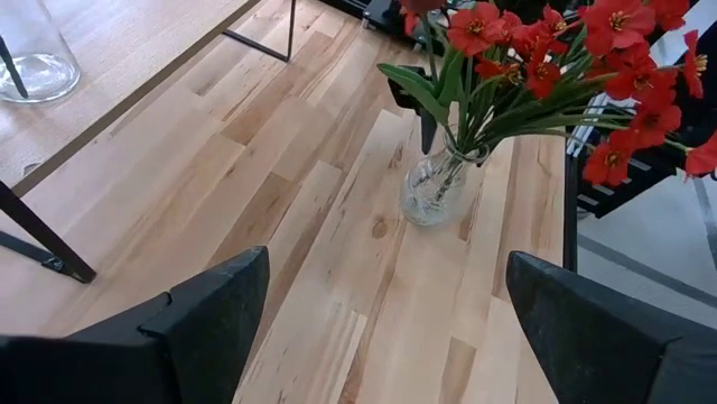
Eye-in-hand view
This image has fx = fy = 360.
Prompt: How far to the left or right of where the gripper is pointing is the vase at 434,183 in centimetres? Number only. Positive means left.
Response: -7.5

Prompt: fingertips to the vase at 434,183, forward component along the gripper's pointing direction only in centimetres? Number only.
Response: 31.4

